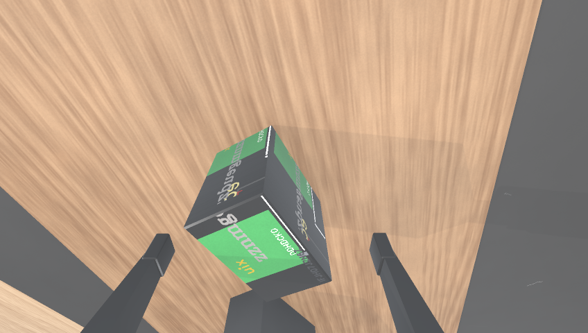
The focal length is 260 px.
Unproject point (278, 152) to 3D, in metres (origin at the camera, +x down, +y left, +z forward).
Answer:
(-0.007, 0.008, 0.141)

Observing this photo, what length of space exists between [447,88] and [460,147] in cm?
4.3

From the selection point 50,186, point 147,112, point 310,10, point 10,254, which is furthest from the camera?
point 10,254

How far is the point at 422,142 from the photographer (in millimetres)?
161

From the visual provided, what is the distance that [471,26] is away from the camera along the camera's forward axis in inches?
4.97

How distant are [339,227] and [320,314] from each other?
0.130 m

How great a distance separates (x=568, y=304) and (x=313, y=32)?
379 mm

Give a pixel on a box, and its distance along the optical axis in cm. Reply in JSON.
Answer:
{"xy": [262, 218], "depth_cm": 10.8}

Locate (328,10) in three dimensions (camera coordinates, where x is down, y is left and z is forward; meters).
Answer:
(-0.073, -0.016, 0.121)

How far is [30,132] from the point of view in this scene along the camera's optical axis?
0.503 ft

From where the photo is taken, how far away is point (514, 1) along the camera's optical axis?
0.396 ft

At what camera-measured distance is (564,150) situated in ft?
0.551

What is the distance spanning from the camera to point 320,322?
11.15 inches

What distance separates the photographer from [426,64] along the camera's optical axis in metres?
0.136

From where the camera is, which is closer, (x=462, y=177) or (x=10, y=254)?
(x=462, y=177)

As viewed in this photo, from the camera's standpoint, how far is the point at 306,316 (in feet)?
0.901

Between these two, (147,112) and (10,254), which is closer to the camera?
(147,112)

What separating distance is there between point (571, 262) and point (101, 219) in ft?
1.298
